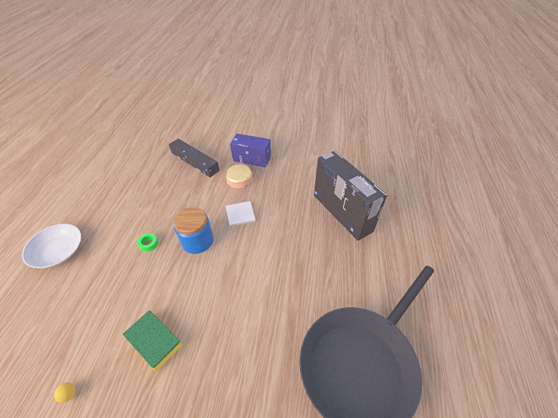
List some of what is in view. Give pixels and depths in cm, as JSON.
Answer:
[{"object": "jar", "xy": [193, 230], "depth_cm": 78.3}, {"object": "pan", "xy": [363, 362], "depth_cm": 67.0}, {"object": "bowl", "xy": [51, 246], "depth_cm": 87.0}, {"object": "can", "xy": [239, 176], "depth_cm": 100.5}]

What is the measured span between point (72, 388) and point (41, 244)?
0.432 m

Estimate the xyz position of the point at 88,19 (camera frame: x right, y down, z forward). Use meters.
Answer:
(-1.236, -1.231, 2.040)

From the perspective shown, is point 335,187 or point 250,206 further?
point 250,206

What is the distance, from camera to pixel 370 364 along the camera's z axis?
0.667 meters

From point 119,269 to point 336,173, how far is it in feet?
2.049

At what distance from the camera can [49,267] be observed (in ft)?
2.628

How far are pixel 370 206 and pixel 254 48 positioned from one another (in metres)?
1.347

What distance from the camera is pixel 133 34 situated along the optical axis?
6.129 feet

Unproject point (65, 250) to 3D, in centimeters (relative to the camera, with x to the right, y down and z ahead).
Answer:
(-58.2, 11.3, 86.1)

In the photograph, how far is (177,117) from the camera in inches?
50.80

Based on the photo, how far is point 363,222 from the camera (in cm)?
81.9

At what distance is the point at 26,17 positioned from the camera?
6.797 feet

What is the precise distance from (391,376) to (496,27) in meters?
2.207

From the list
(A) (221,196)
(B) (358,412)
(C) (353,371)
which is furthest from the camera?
(A) (221,196)

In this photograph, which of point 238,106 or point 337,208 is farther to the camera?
point 238,106

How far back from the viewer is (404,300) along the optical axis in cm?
70.7

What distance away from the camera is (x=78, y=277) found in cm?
81.0
